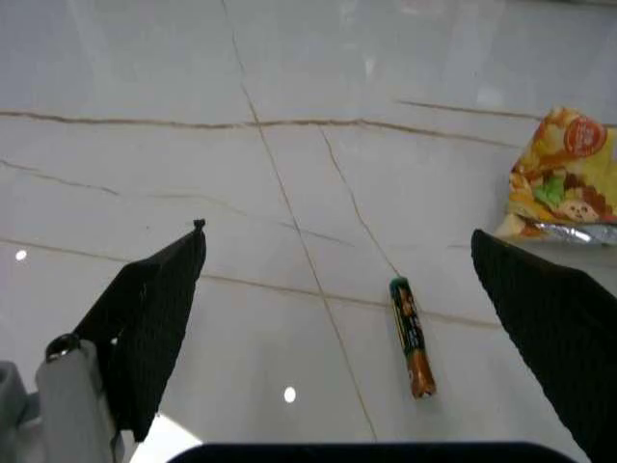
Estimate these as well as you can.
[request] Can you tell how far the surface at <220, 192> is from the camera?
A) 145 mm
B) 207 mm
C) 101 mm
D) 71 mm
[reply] B) 207 mm
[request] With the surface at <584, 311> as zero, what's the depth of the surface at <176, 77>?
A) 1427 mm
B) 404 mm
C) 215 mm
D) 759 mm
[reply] C) 215 mm
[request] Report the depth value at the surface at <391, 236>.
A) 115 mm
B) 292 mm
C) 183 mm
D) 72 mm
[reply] C) 183 mm
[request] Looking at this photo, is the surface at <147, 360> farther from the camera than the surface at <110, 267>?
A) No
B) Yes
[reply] A) No
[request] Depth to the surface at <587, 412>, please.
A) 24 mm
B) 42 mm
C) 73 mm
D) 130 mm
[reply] C) 73 mm
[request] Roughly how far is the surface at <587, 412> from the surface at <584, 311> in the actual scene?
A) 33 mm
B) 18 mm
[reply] B) 18 mm
